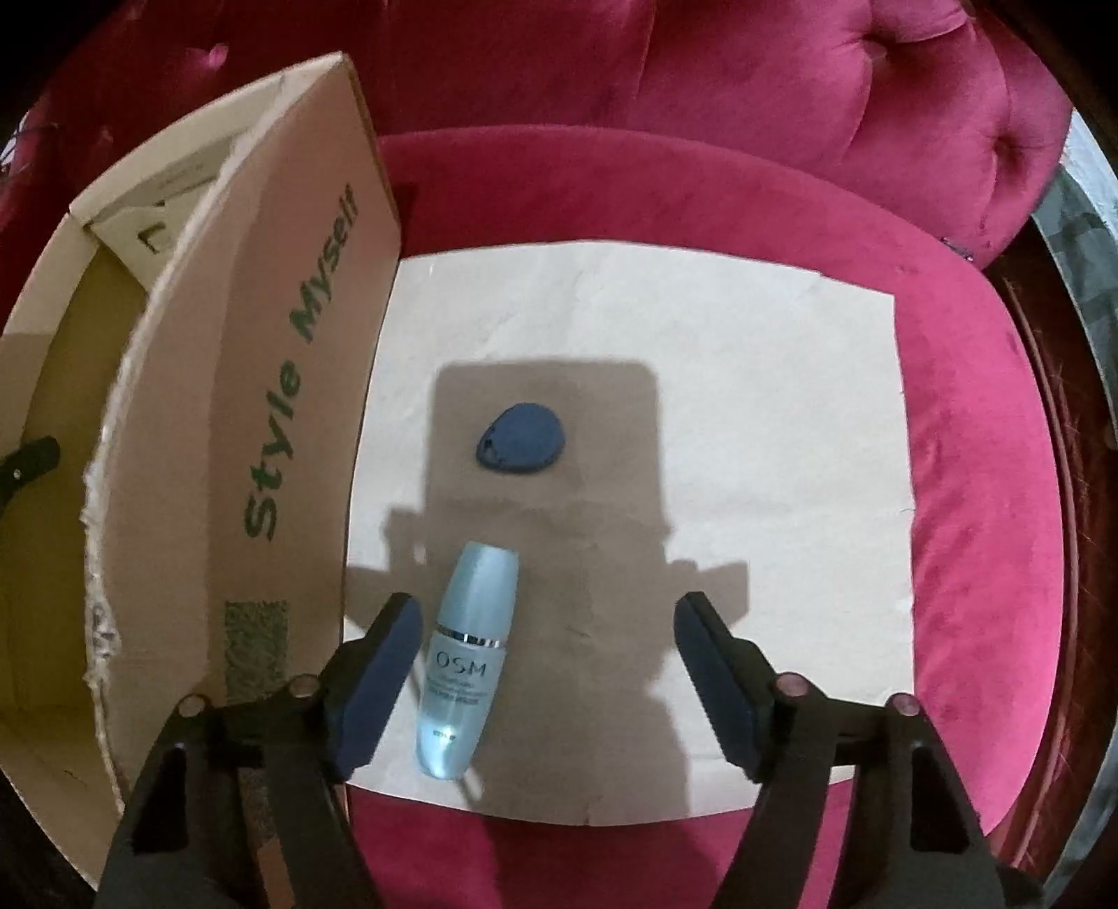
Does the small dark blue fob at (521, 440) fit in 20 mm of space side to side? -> No
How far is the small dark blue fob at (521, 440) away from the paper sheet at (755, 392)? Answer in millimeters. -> 104 mm or so.
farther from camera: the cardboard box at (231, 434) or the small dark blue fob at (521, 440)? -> The small dark blue fob is deeper.
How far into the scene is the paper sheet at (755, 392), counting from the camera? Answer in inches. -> About 6.8 in from the camera.
